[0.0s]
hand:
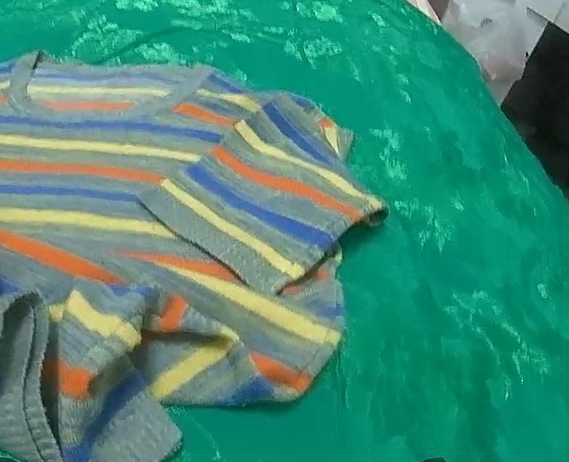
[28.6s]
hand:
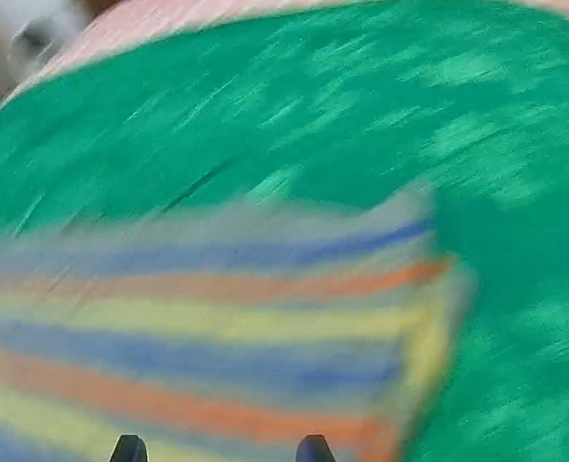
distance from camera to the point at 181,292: 24 centimetres
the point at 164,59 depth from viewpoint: 72 centimetres
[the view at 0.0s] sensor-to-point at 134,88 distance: 35 centimetres
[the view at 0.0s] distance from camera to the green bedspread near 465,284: 30 centimetres
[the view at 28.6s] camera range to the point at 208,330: 21 centimetres
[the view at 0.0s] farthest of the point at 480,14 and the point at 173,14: The point at 480,14
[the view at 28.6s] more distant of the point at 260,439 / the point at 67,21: The point at 67,21
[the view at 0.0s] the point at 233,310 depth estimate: 21 centimetres
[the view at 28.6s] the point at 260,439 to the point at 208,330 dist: 7 centimetres
